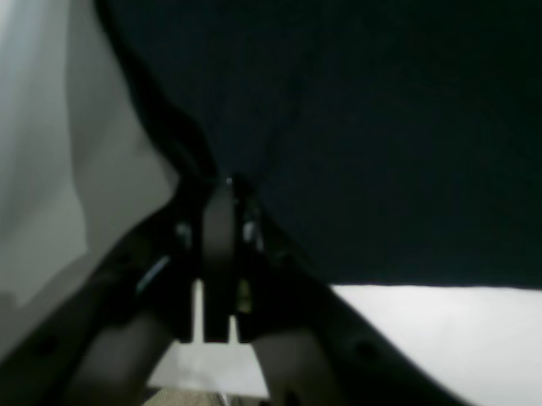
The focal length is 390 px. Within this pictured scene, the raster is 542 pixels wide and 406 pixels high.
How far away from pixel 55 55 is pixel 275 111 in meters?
0.083

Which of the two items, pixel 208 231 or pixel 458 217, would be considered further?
pixel 458 217

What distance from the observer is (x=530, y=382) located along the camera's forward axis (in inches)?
8.09

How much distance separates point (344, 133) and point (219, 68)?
0.177ft

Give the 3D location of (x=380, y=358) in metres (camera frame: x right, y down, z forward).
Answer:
(0.016, 0.024, 0.063)

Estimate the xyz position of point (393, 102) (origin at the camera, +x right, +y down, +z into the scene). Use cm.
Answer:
(4.7, -3.9, 16.3)

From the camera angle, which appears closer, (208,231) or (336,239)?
(208,231)

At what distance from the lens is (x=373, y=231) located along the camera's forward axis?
16.5cm

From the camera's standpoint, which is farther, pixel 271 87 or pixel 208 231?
pixel 271 87

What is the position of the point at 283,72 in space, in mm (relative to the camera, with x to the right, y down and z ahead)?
(4, -48, 147)

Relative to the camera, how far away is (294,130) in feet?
0.493

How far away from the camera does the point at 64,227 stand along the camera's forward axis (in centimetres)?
14.1

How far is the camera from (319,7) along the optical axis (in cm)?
15.1

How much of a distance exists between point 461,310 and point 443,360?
25mm

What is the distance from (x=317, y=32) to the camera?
151 mm

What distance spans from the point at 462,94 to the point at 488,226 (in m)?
0.056

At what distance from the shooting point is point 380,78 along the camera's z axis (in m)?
0.161

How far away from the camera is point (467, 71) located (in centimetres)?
17.2

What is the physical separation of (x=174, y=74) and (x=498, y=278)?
6.32 inches

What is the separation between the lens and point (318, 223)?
0.158m

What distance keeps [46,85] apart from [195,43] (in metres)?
0.057
